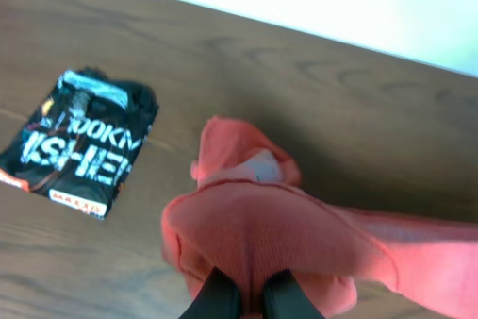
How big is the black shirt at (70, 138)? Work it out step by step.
True size ≈ 21.7 cm
Edges: (42, 195), (103, 74)
Size in the image = √((103 − 42)² + (195 − 74)²) = 136 px
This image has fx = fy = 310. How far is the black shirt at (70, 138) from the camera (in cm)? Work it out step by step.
Distance from the camera = focal length × true size / size in the image = 310 × 21.7 / 136 = 49.5 cm
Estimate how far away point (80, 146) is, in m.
0.474
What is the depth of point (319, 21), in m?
0.657
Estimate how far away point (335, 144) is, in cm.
60.1
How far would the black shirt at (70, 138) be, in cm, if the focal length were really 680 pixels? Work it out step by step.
Distance from the camera = focal length × true size / size in the image = 680 × 21.7 / 136 = 108.5 cm
